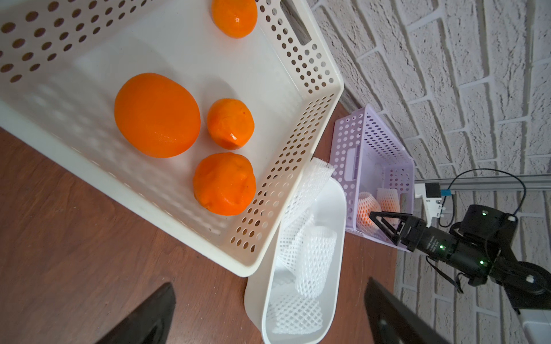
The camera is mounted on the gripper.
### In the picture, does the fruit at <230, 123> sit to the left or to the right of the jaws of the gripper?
left

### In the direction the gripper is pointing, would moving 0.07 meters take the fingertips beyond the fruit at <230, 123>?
Nope.

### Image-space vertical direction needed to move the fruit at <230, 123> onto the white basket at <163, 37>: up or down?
up

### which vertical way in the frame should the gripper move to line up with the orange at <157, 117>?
up

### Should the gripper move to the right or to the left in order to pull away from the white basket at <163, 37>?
right

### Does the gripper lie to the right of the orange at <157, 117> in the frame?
Yep.

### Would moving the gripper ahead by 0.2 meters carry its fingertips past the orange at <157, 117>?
Yep.

